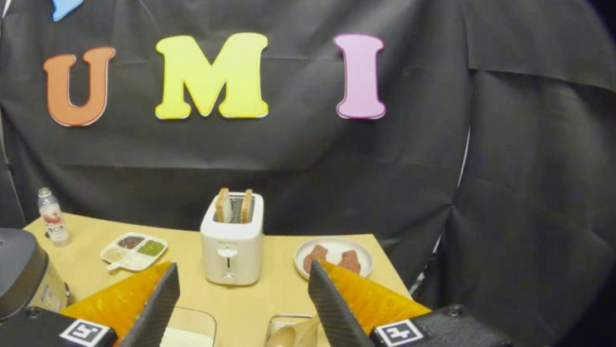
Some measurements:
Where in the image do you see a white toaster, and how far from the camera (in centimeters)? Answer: (231,245), 51.5 cm
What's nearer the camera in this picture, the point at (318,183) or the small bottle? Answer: small bottle
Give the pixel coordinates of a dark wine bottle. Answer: Not in this picture
